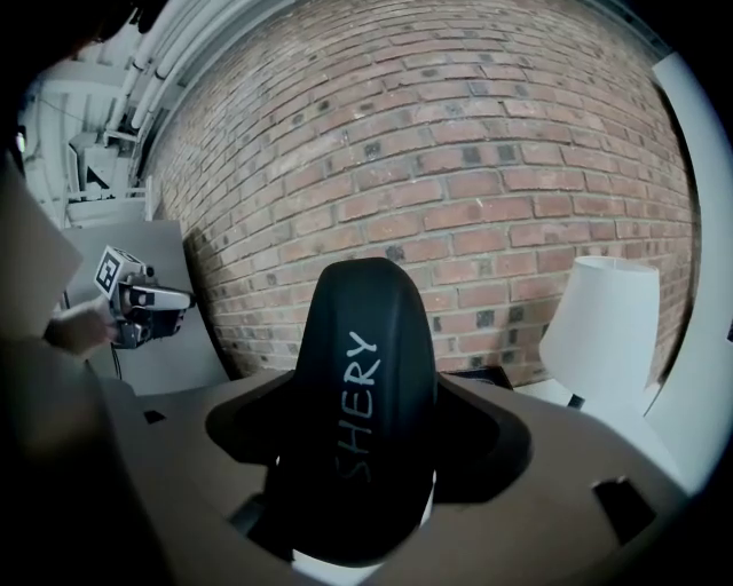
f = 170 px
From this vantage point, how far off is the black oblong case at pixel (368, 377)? Depth: 7.6 centimetres.
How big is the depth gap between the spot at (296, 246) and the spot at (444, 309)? About 5.9 centimetres further away.
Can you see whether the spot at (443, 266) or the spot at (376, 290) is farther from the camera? Looks like the spot at (443, 266).
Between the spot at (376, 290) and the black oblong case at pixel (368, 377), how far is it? About 4.4 centimetres apart.
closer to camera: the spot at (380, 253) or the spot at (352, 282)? The spot at (352, 282) is in front.
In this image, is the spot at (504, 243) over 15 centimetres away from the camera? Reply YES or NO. YES
